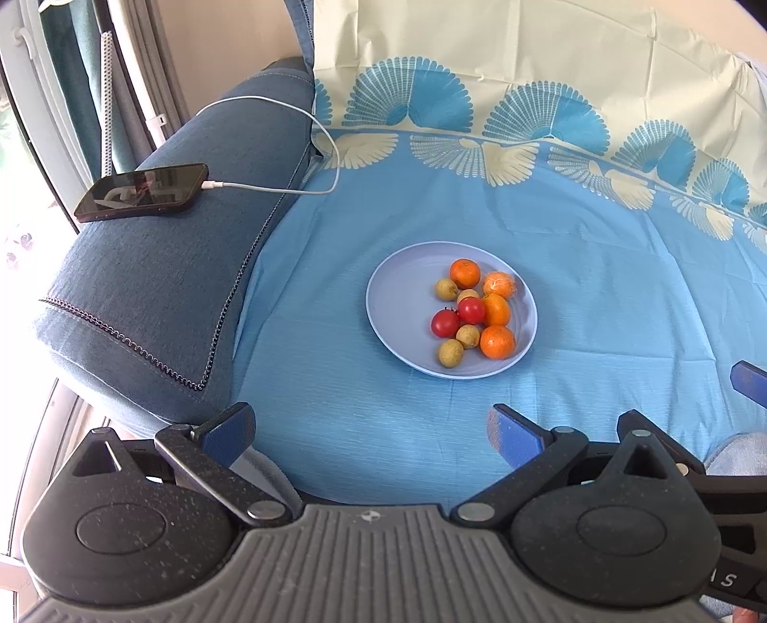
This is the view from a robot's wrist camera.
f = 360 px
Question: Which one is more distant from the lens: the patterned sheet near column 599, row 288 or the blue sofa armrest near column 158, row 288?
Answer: The patterned sheet

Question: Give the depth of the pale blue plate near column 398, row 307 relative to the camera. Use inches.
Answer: 16.2 inches

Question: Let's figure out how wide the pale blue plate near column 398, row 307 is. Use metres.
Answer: 0.200 metres

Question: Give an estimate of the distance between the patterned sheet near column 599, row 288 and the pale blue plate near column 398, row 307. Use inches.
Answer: 11.5 inches

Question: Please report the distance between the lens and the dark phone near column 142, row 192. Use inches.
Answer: 12.0 inches

